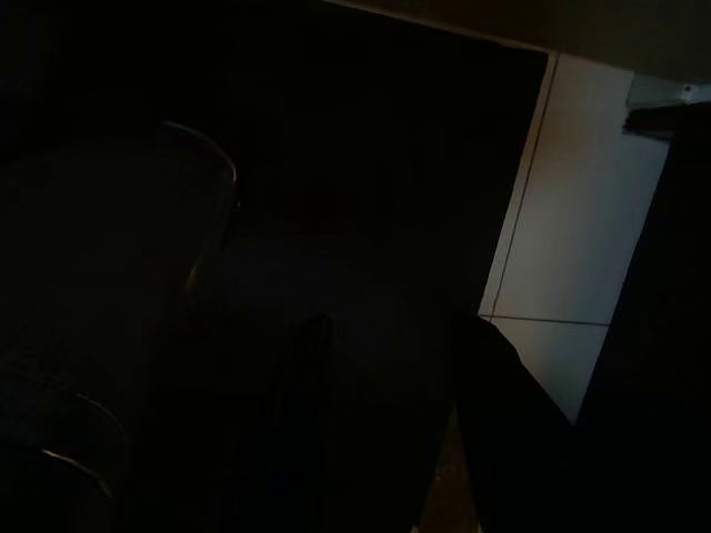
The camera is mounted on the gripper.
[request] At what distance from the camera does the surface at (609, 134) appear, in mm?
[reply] 644 millimeters
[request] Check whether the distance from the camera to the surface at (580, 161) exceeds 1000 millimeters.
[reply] No
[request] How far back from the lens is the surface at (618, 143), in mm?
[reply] 650 millimeters
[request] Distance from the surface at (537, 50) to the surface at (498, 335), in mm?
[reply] 591 millimeters
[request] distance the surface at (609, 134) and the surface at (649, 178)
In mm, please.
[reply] 101 millimeters
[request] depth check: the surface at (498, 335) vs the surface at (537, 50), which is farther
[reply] The surface at (537, 50)
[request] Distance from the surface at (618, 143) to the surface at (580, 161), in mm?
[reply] 65 millimeters
